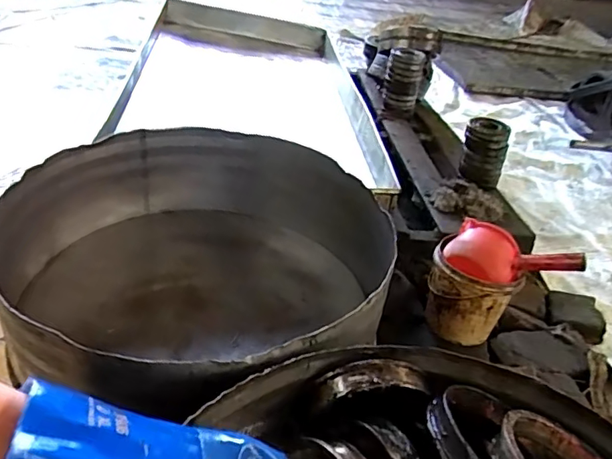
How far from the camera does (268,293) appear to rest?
0.955 metres

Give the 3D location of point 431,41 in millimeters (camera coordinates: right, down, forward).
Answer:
(439, -657, 1846)

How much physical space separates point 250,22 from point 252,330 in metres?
1.712

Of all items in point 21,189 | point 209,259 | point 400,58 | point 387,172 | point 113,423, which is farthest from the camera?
point 400,58

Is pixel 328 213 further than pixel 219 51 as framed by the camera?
No

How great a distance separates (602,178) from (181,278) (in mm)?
1566

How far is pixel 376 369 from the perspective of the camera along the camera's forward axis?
22.92 inches

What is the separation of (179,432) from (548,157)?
1.903m

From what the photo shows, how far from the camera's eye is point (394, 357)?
0.607m

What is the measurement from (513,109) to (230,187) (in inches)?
65.51

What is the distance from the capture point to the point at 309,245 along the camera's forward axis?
3.463 feet

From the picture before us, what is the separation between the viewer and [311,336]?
0.603 m

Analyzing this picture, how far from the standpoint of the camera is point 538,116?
2.210 metres

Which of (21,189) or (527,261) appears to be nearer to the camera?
(21,189)

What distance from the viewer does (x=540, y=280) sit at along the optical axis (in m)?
1.330

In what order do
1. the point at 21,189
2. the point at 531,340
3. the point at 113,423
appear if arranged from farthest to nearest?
the point at 531,340 > the point at 21,189 > the point at 113,423

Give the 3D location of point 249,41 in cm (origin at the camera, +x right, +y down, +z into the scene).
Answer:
(-23.9, -79.4, 223.0)

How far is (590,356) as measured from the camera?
3.563 feet

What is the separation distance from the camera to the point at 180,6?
2122 mm

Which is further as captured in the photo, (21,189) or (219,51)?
(219,51)

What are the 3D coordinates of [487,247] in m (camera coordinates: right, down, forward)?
(0.350, 0.034, 1.017)

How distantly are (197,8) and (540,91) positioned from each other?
1540 millimetres

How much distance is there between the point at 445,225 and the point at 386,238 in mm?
494
